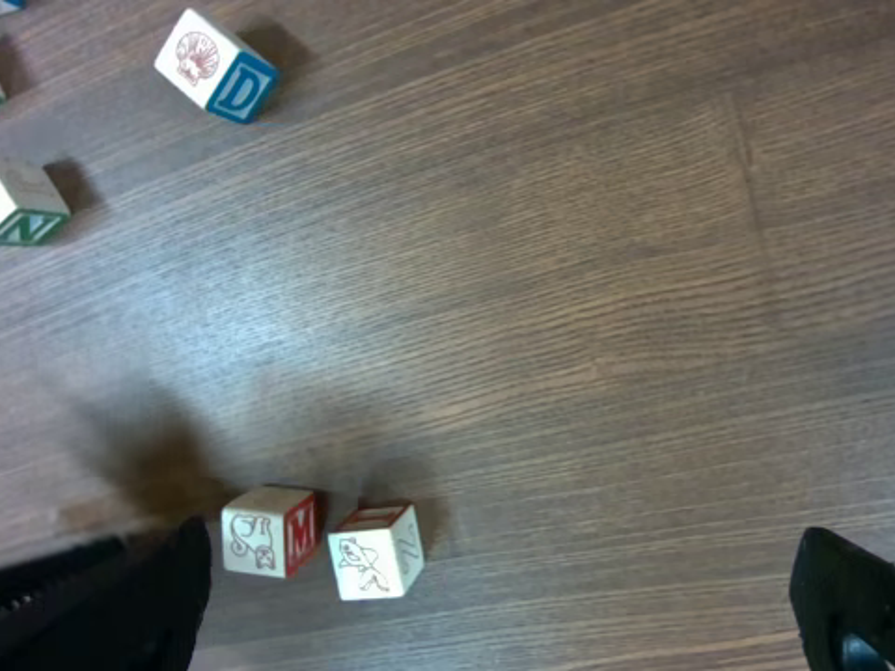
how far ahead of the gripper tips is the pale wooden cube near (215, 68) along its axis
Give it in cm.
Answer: Around 19.9 cm forward.
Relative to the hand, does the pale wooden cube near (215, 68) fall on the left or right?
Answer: Hmm, left.
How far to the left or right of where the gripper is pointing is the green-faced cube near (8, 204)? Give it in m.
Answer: I'd say 0.228 m to the left.
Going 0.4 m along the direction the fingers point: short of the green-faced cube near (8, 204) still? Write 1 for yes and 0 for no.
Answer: 0
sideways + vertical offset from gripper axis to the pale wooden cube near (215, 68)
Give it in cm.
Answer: It's 12.0 cm to the left and 6.8 cm up in the gripper's frame.
